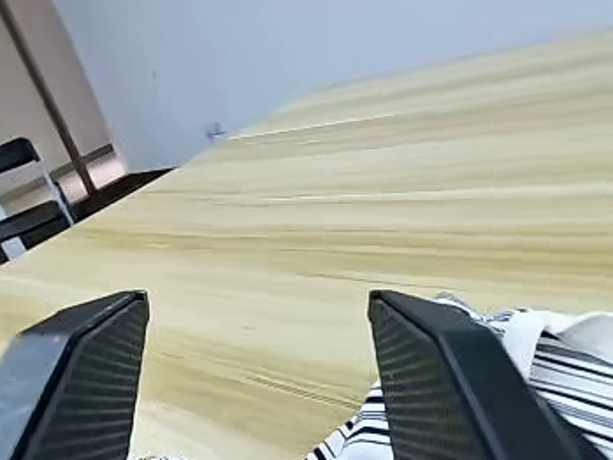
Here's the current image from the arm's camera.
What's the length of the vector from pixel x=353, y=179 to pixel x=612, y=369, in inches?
14.2 in.
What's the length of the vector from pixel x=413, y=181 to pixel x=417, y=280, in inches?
6.8 in.
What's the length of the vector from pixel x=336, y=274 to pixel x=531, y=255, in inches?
5.0 in.
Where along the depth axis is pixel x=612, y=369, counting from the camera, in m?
0.217 m.
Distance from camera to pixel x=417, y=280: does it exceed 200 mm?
Yes.
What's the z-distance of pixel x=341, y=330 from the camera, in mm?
320 mm.
